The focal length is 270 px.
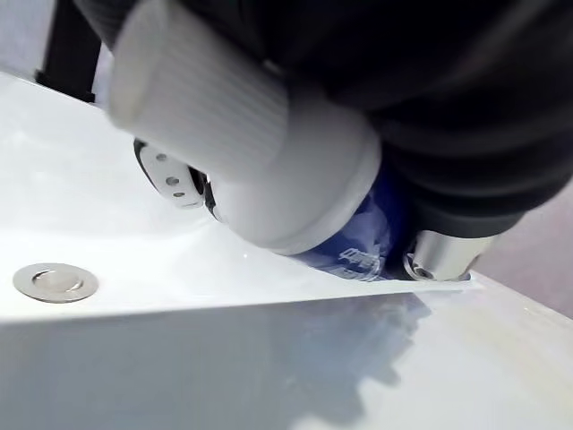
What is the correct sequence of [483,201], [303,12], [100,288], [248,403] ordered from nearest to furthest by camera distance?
[303,12] → [483,201] → [248,403] → [100,288]

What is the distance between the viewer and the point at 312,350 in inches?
6.68

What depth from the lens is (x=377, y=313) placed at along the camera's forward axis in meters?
0.225

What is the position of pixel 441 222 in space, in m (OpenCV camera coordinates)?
(0.048, 0.000, 0.087)

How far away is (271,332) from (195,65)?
0.524ft

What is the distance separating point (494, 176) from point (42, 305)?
0.210m

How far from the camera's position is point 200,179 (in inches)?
4.24

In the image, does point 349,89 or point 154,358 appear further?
point 154,358

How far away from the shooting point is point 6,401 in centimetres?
10.0

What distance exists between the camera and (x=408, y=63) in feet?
0.166

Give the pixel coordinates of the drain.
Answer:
(55, 282)

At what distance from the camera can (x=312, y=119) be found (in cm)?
6.7

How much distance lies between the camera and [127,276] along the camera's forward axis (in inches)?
7.77

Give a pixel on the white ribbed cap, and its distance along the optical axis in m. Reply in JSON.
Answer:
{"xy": [268, 159], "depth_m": 0.068}

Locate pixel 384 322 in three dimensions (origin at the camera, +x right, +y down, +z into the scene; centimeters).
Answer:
(7.3, 7.9, 21.6)

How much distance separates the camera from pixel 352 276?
101 millimetres

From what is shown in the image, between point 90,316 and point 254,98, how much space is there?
153 millimetres

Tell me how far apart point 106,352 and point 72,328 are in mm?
24
